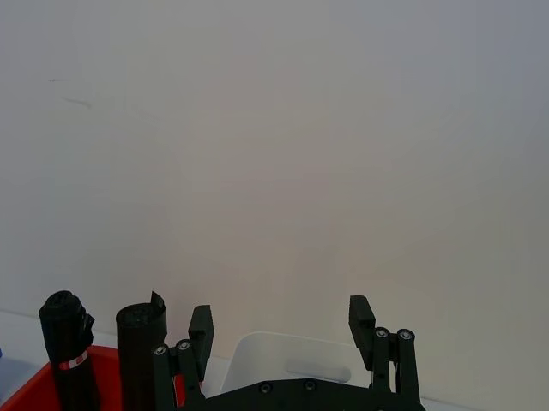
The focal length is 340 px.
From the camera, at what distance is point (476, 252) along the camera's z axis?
383 mm

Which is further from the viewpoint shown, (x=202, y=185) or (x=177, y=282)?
(x=177, y=282)

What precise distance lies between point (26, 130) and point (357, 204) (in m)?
0.43

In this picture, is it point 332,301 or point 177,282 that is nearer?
point 332,301

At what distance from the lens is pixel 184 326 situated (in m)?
0.50

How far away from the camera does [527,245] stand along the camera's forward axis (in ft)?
1.21

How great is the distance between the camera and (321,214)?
0.40 m

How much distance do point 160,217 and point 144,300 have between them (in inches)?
5.61

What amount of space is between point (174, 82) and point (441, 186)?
319 mm

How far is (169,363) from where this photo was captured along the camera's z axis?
5.20 inches

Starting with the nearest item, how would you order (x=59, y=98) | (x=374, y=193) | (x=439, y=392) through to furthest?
(x=374, y=193), (x=59, y=98), (x=439, y=392)

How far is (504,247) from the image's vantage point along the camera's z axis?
0.37 m

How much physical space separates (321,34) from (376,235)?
0.752 ft

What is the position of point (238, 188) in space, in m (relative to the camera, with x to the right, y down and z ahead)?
(-0.042, -0.021, 0.413)

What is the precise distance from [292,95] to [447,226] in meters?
0.23

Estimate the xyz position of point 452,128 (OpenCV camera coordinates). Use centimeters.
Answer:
(18.3, -8.0, 34.2)

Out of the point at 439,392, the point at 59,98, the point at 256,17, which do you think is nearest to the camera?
the point at 256,17

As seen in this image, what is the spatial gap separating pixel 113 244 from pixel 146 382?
20.1 cm

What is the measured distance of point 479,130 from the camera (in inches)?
13.29

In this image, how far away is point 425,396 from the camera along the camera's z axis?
0.47m

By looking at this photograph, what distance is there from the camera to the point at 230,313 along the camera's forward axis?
0.48 meters

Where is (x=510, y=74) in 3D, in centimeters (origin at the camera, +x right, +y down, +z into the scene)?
(22.3, -12.3, 31.3)

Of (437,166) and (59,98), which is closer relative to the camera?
(437,166)
